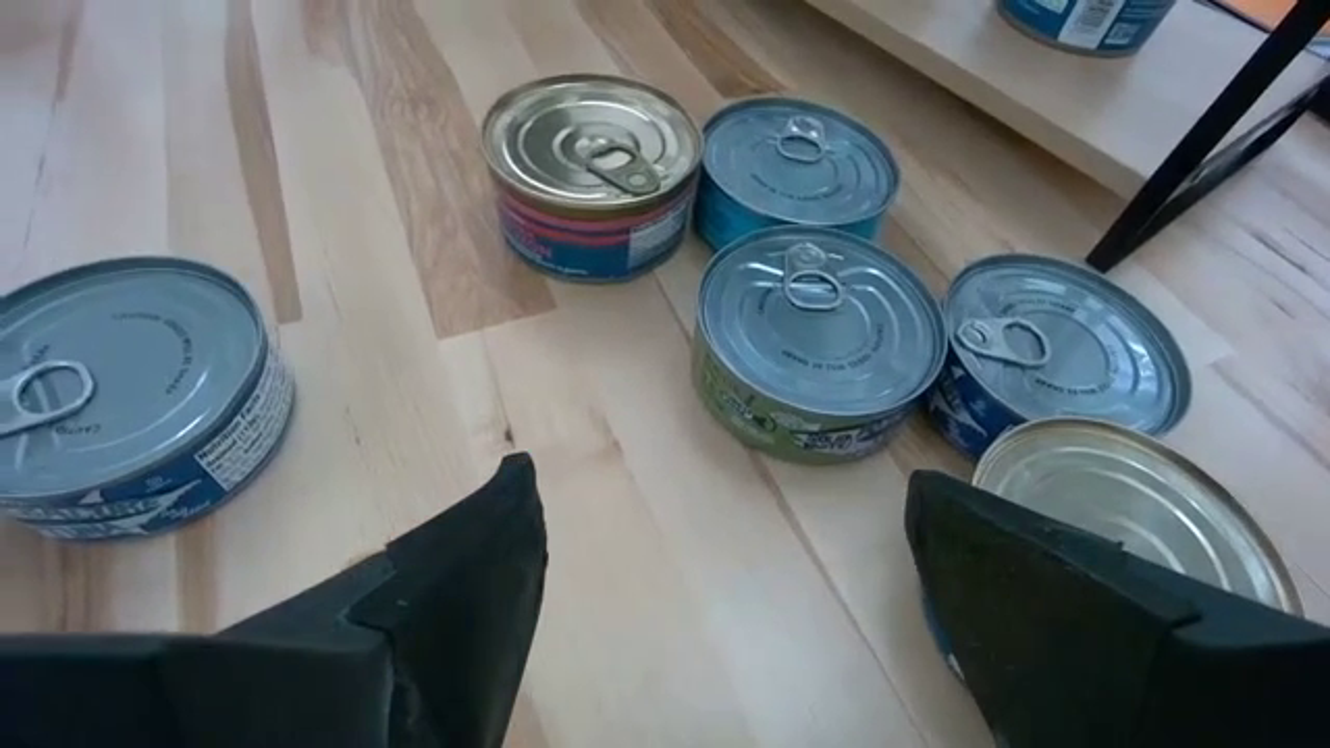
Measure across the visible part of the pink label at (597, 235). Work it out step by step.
Actual span: about 6.9 cm
Edge pixels: (508, 239), (683, 233)
Apparent span = sqrt((683 - 508)^2 + (239 - 233)^2) = 175 px
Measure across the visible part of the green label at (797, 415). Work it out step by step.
Actual span: about 6.6 cm
Edge pixels: (695, 379), (881, 446)
Apparent span = sqrt((881 - 695)^2 + (446 - 379)^2) = 198 px
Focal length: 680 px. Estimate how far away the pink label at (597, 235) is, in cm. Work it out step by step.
Distance from the camera = focal length * actual span / apparent span = 680 * 6.9 / 175 = 26.8 cm
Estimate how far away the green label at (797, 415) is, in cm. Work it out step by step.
Distance from the camera = focal length * actual span / apparent span = 680 * 6.6 / 198 = 22.7 cm
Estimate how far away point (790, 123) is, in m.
0.298
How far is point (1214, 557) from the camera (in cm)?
17.7
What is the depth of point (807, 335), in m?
0.225
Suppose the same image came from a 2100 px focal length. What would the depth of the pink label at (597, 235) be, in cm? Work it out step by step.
Distance from the camera = focal length * actual span / apparent span = 2100 * 6.9 / 175 = 82.8 cm
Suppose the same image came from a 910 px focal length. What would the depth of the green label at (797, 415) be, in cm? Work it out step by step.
Distance from the camera = focal length * actual span / apparent span = 910 * 6.6 / 198 = 30.3 cm
